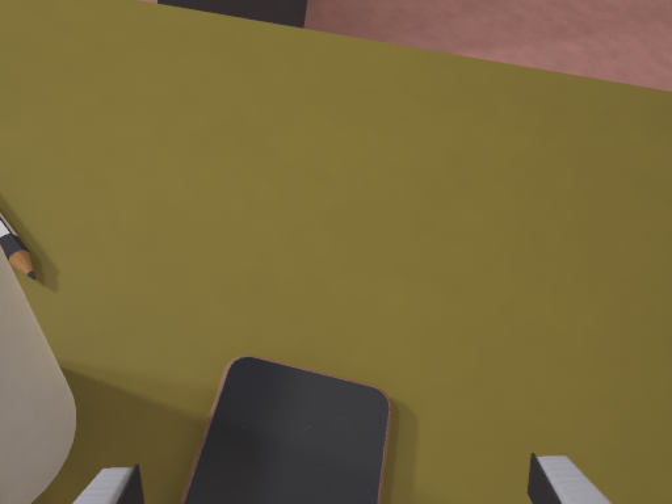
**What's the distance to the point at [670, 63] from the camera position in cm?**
180.2 cm

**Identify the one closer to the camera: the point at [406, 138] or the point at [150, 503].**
the point at [150, 503]

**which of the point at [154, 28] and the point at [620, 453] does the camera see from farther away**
the point at [154, 28]

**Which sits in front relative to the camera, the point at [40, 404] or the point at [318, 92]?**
the point at [40, 404]

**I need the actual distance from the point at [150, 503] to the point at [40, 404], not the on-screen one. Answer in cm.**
6.1 cm

